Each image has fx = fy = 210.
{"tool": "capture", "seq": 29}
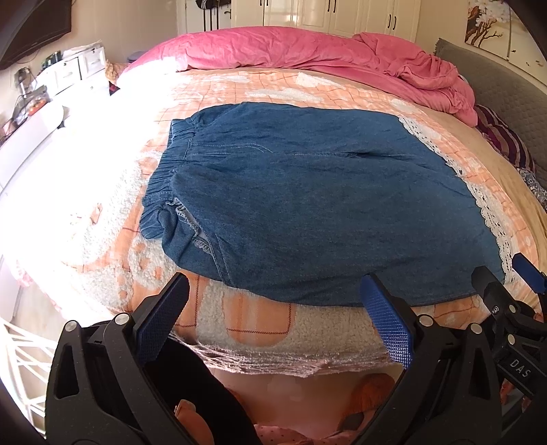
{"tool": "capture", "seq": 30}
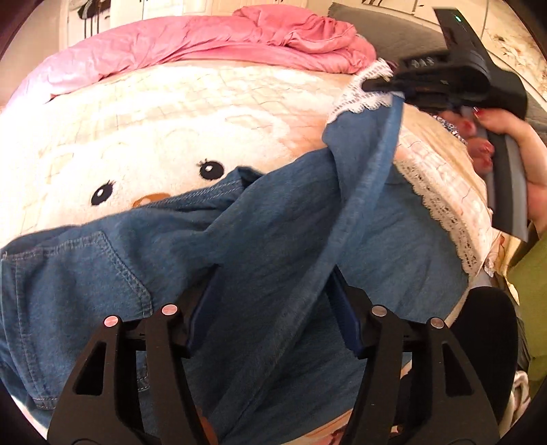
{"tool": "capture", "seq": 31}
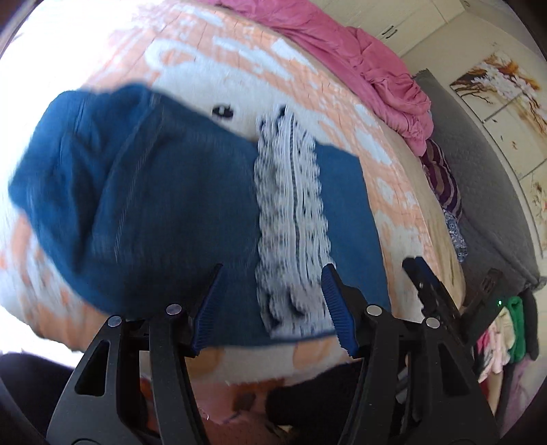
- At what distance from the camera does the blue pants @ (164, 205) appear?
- 3.9 inches
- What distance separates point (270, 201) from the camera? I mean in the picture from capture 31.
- 6.4 inches
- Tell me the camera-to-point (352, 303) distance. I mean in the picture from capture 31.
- 3.2 inches
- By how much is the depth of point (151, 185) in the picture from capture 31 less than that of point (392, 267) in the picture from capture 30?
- 2.1 inches
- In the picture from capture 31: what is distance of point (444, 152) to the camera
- 43.6 inches
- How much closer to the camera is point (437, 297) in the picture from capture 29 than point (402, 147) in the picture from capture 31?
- 25.3 inches
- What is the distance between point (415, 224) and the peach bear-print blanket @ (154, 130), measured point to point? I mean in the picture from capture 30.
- 13.1 inches
